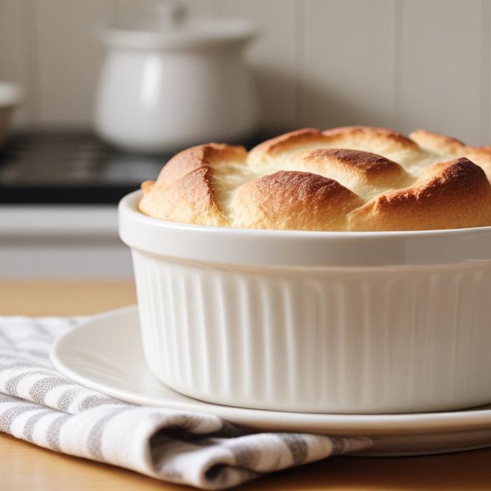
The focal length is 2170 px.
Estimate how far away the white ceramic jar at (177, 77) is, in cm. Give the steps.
Edges: (94, 100), (257, 99)
Physical size ≈ 12.5 cm
Size in the image = √((257 - 94)² + (100 - 99)²) = 163 px
Distance = focal length · physical size / size in the image = 2170 · 12.5 / 163 = 166.4 cm
